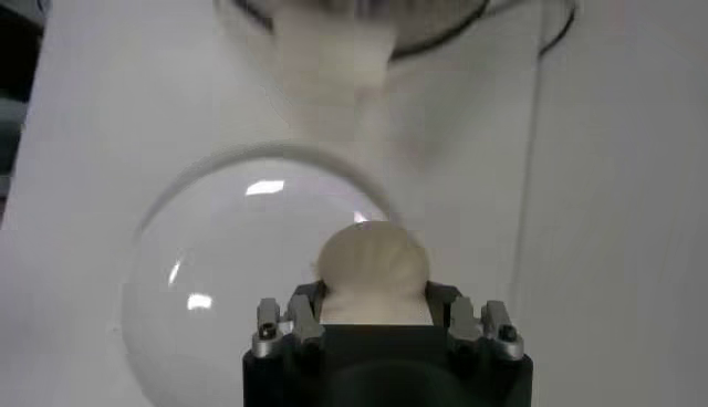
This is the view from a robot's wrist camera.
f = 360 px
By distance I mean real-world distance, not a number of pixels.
Q: Kindly provide the distance between pixel 353,156 and pixel 636,105.
A: My estimate is 43.1 centimetres.
Q: For this image, determine the depth of pixel 552,356.
A: 47.8 centimetres.
Q: What distance is pixel 44,283 from the camera at?
A: Estimated at 37.5 centimetres.
Q: So how far away from us is pixel 43,150 in this picture?
A: Looks like 38.0 centimetres.
Q: Estimate, in the real 3D scene, the distance from pixel 306,220 to pixel 53,206.
A: ~26.7 centimetres
